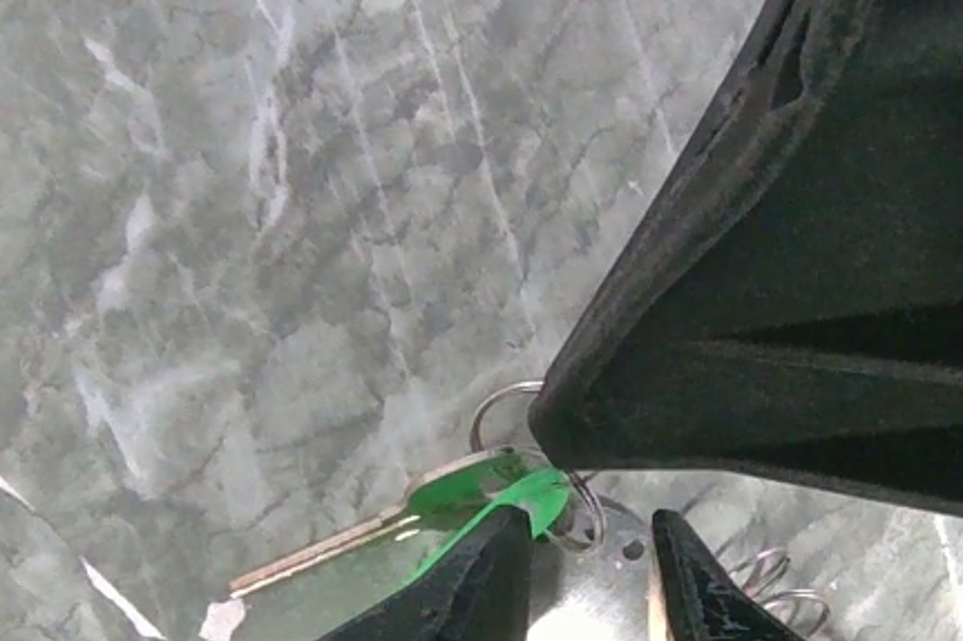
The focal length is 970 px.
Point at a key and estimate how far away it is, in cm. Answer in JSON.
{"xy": [452, 488], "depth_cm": 16.6}
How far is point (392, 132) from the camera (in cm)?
16.2
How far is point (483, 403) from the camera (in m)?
0.171
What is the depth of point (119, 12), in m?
0.146
